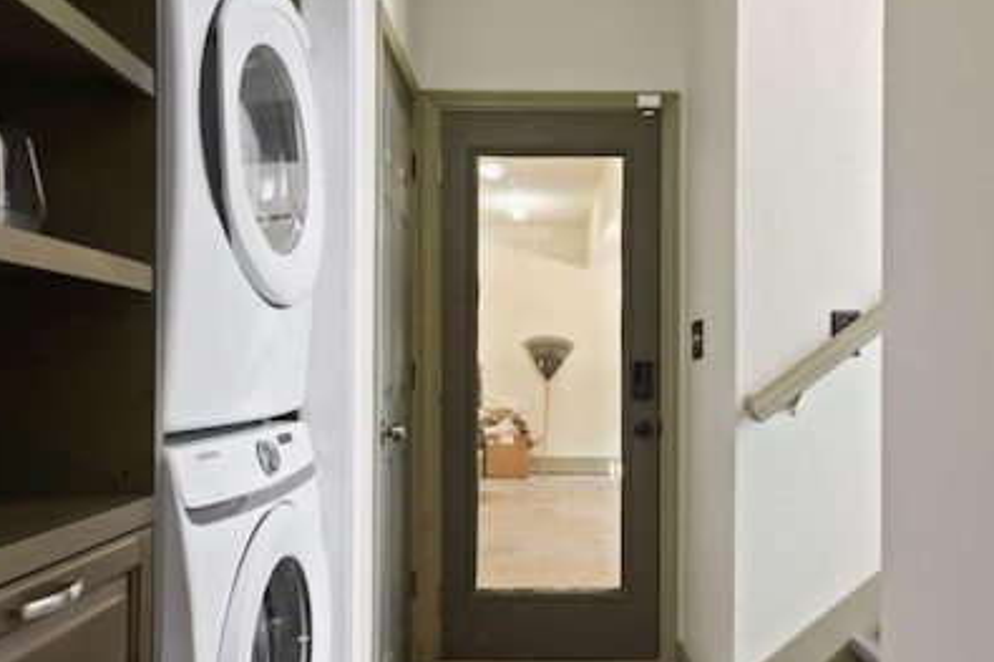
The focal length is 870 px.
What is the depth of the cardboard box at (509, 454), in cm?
331.6
